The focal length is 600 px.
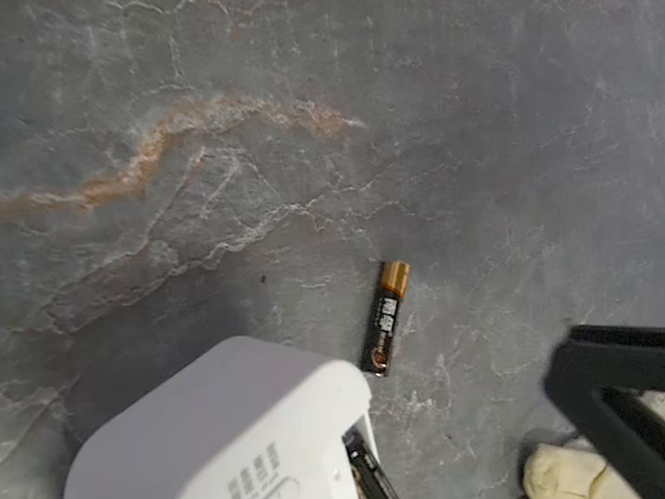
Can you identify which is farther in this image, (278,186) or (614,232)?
(614,232)

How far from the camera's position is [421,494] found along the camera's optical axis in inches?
10.78

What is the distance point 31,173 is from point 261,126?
0.079 m

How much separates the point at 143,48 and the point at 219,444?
101 mm

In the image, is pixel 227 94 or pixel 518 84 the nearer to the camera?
pixel 227 94

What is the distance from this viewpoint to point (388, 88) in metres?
0.247

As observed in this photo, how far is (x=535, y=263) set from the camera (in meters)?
0.363

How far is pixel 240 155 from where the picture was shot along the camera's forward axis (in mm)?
187

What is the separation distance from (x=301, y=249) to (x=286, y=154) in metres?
0.031

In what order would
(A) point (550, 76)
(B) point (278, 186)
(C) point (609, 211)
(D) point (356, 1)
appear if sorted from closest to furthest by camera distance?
(B) point (278, 186) → (D) point (356, 1) → (A) point (550, 76) → (C) point (609, 211)

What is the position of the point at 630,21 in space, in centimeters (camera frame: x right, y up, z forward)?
(20.8, 15.1, 47.7)

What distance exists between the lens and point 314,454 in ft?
0.466

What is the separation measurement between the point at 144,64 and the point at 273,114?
0.050m

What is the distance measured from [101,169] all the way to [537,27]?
28.1 cm

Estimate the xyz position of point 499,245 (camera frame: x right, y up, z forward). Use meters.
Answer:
(0.083, 0.001, 0.327)

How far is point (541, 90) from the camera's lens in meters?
0.360

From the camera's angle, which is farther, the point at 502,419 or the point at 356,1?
the point at 502,419

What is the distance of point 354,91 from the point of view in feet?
0.758

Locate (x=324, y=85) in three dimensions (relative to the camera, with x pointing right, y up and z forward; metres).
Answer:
(-0.005, 0.054, 0.217)

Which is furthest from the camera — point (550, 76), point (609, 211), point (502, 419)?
point (609, 211)

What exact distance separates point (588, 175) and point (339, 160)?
0.829ft

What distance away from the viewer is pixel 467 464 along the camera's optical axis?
0.306 meters

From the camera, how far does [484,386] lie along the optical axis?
0.318 meters
